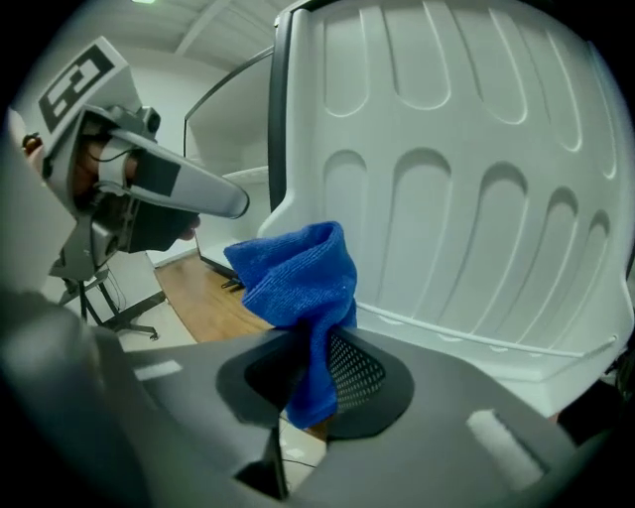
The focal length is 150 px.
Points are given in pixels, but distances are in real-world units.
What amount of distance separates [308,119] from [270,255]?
0.393ft

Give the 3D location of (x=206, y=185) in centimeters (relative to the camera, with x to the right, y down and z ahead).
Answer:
(-7.1, -4.2, 7.6)

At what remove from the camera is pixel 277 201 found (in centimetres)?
14.8

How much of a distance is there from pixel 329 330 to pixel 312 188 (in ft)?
0.392

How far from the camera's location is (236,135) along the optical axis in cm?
39.9

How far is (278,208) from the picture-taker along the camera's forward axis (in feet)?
0.387

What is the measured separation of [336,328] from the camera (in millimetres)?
92

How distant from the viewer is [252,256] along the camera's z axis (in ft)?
0.257

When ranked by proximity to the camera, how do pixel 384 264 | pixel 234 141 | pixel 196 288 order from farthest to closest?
1. pixel 234 141
2. pixel 196 288
3. pixel 384 264

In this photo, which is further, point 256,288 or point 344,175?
point 344,175

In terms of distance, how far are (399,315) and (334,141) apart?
0.169 metres

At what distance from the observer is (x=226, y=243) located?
46.4cm

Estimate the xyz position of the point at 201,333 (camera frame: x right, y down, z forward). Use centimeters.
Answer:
(-21.6, 15.1, 21.0)

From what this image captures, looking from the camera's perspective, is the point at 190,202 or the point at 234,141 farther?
the point at 234,141

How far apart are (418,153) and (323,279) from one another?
0.107 m

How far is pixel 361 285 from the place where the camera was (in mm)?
144

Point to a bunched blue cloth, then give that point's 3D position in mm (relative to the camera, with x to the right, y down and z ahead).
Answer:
(298,273), at (-12, 12, 77)

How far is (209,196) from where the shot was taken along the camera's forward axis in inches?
3.16
